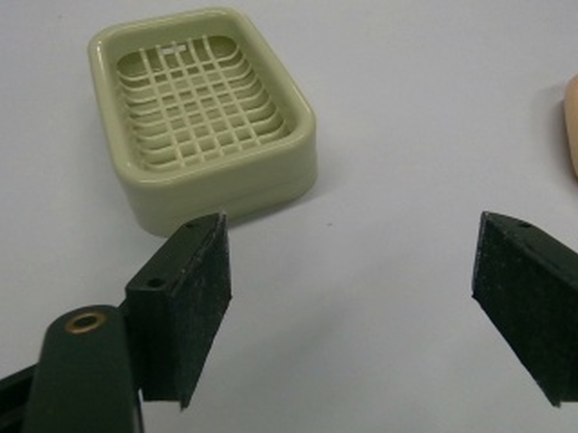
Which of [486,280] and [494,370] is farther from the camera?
[494,370]

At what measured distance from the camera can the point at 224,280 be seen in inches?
3.84

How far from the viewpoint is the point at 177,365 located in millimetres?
71

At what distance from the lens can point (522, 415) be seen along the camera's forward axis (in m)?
0.13

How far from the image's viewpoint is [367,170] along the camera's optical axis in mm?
192

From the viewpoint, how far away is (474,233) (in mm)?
169

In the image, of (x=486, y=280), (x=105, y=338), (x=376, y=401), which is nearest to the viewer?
(x=105, y=338)

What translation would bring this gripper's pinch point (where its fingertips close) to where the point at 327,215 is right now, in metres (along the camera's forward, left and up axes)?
(0.064, -0.002, 0.008)

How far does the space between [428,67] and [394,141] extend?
7.4cm

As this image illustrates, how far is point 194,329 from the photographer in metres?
0.08

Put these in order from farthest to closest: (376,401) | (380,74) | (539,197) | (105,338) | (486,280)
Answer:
(380,74) > (539,197) > (376,401) > (486,280) > (105,338)

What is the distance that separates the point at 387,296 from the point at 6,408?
4.83 inches

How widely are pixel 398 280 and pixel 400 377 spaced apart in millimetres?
38

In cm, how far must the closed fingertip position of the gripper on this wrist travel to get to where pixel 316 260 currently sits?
5.2

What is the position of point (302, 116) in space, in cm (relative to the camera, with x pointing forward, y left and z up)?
(16.9, -0.6, 4.3)

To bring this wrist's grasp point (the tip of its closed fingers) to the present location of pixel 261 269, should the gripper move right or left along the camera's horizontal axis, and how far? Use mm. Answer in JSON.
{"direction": "left", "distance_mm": 27}

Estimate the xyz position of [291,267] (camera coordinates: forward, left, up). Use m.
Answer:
(0.161, -0.001, -0.021)

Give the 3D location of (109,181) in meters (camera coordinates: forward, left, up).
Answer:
(0.191, 0.085, 0.017)

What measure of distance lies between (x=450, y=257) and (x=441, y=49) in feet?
0.53

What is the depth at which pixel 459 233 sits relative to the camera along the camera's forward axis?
16.9 cm

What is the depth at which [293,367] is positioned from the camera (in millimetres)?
139

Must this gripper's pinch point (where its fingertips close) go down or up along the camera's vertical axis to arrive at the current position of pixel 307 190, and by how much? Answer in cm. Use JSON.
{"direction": "up", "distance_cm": 2.0}

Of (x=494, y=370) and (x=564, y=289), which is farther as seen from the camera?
(x=494, y=370)

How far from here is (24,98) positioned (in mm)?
228

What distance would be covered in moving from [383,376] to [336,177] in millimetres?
93

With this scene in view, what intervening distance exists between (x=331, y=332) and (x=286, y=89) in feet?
0.36
